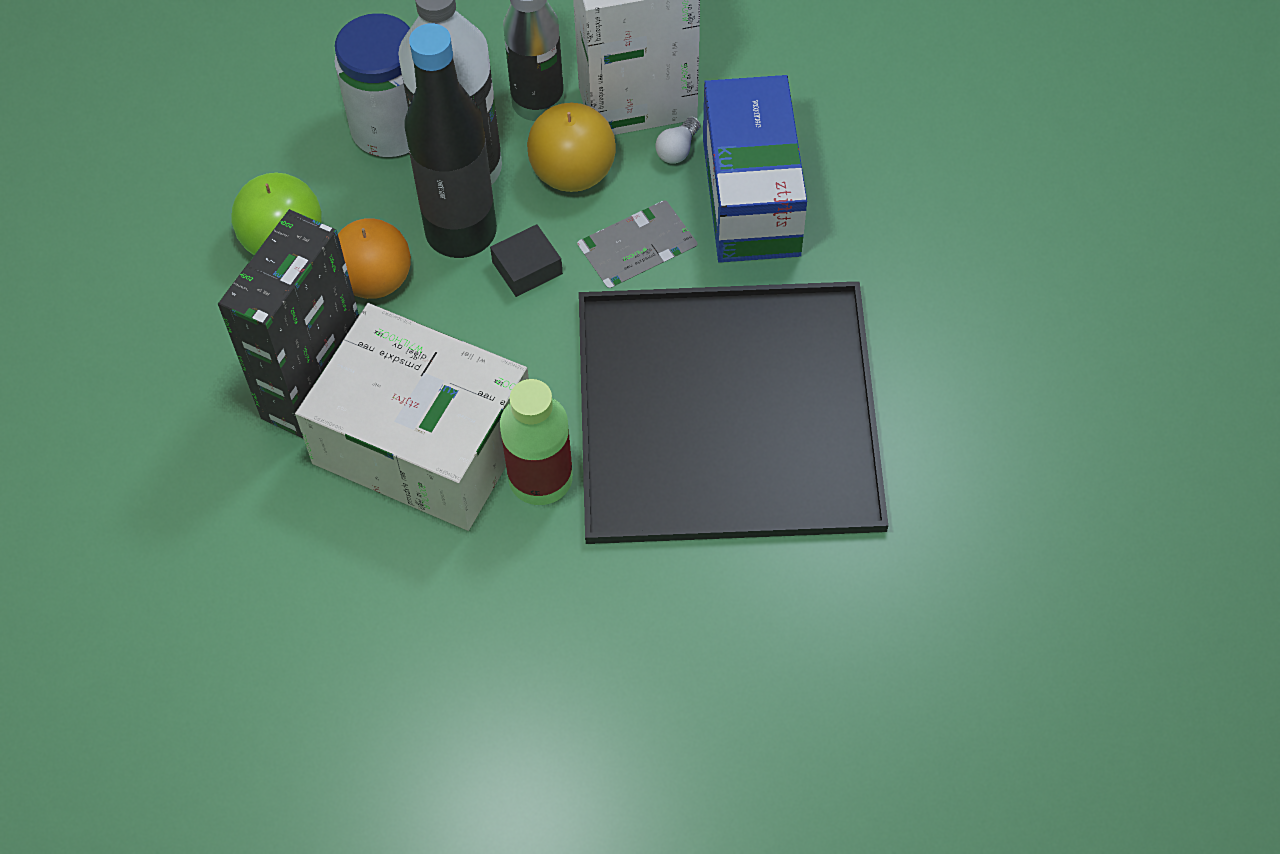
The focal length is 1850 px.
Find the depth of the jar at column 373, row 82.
About 4.9 feet
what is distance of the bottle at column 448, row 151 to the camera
About 4.6 feet
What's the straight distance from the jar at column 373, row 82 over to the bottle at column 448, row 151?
About 0.4 feet
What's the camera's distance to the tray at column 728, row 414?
About 4.7 feet
